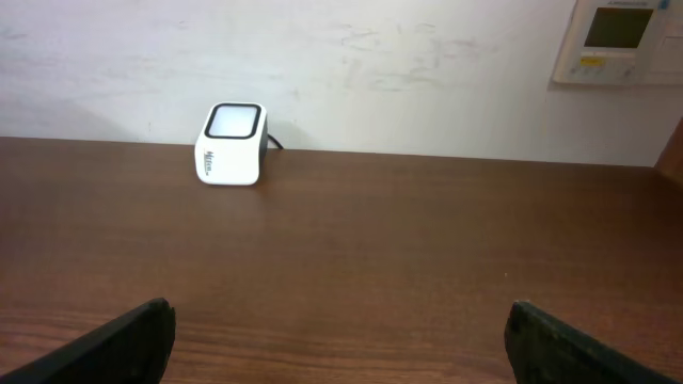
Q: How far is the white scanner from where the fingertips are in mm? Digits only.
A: 426
